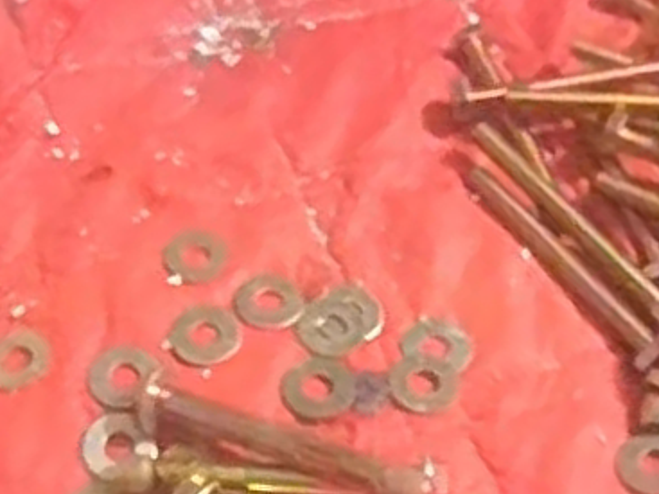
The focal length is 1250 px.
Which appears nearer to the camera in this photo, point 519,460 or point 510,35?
point 519,460

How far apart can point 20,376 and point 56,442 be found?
3.0 centimetres

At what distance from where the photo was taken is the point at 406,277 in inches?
18.25

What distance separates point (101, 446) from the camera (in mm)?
410

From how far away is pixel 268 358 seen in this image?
437 mm

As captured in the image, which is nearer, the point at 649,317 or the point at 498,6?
the point at 649,317

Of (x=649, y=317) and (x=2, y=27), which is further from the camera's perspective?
(x=2, y=27)

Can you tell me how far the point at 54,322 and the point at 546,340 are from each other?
17.5 cm

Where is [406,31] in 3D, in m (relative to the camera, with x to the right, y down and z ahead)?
(0.033, -0.092, 0.539)

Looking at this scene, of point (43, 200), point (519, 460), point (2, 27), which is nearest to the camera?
point (519, 460)

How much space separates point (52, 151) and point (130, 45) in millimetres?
68

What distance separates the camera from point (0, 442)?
41.0 cm

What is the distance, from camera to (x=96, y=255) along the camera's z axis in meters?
0.458

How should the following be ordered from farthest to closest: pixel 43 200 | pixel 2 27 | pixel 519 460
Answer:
pixel 2 27, pixel 43 200, pixel 519 460

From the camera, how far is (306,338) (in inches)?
17.42

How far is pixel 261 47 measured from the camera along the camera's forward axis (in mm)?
539

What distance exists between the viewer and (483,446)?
1.384ft

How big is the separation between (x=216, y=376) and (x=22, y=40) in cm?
18.2

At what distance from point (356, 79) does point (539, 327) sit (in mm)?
134

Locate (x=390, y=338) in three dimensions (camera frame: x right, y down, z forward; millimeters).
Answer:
(21, 32, 446)

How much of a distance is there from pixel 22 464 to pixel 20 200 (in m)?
0.111

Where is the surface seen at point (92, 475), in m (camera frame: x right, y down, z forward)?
(-0.077, 0.074, 0.404)

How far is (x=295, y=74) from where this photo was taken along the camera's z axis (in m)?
0.523
